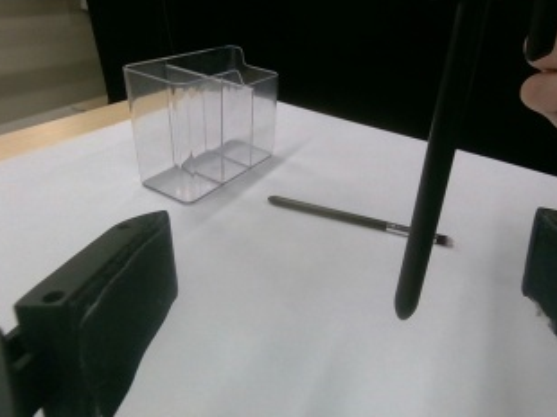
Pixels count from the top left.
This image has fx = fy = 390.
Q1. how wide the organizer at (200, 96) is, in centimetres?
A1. 12.9 cm

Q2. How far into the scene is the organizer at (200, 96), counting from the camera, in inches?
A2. 11.2 in

